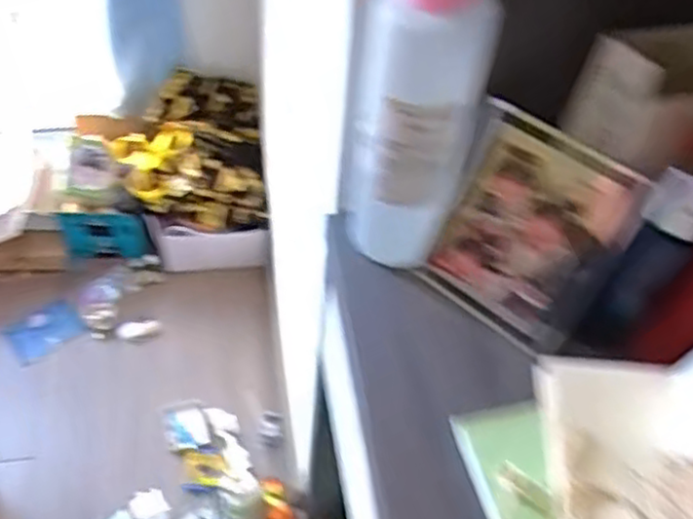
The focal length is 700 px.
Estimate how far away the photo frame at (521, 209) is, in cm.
54.4
